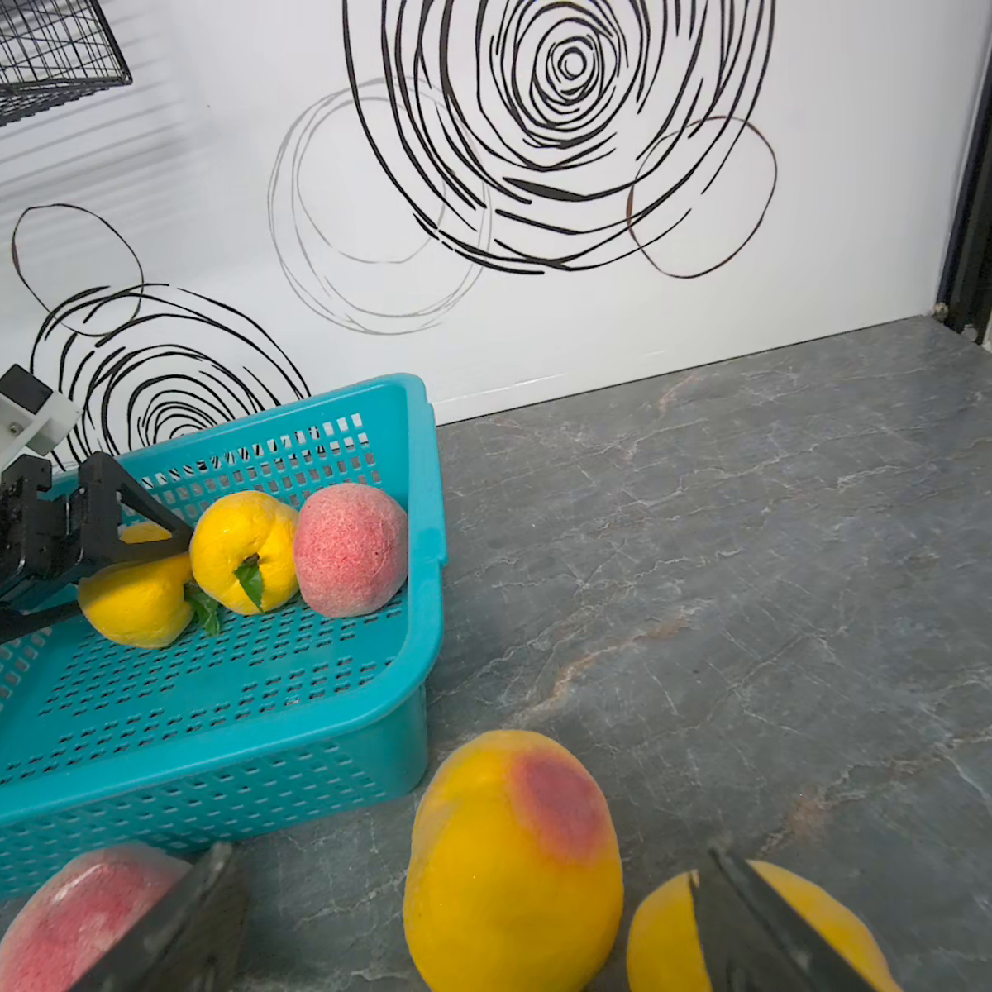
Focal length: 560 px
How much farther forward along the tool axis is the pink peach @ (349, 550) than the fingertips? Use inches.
8
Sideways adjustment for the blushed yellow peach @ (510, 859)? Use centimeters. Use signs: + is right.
+1
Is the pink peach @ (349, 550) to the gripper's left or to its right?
left
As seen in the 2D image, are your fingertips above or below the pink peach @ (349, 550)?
below
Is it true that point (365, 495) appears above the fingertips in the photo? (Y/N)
Y
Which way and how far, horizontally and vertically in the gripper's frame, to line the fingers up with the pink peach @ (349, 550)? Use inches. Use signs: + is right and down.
(-3, +3)
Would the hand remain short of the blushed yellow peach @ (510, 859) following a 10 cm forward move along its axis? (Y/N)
N
